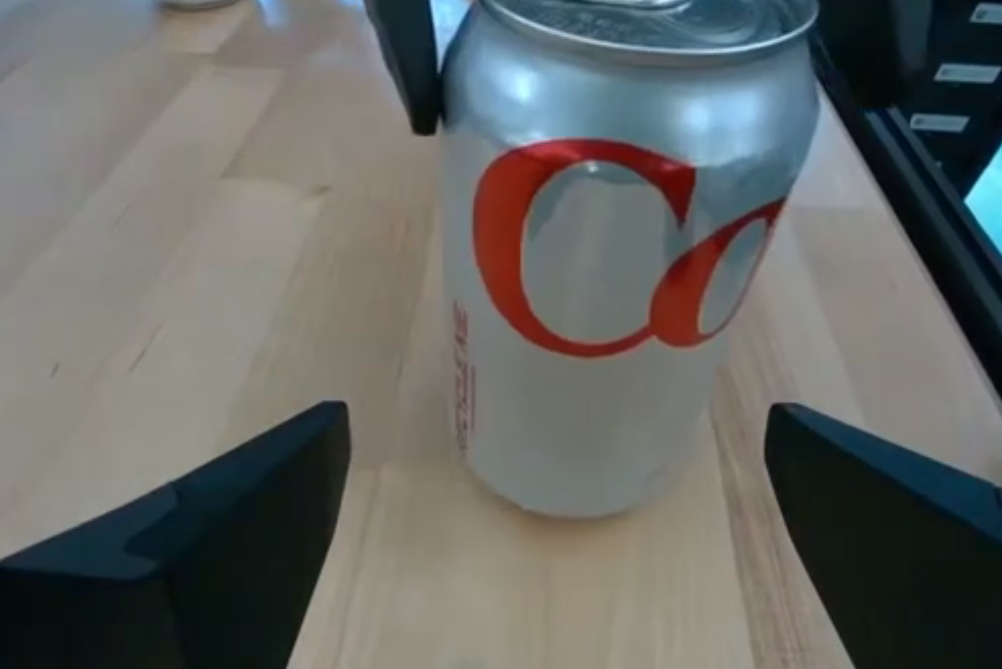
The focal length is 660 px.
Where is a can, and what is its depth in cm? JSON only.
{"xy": [631, 84], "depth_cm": 9.4}
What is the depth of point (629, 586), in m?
0.160
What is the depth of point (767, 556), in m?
0.166
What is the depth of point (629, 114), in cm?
9.4
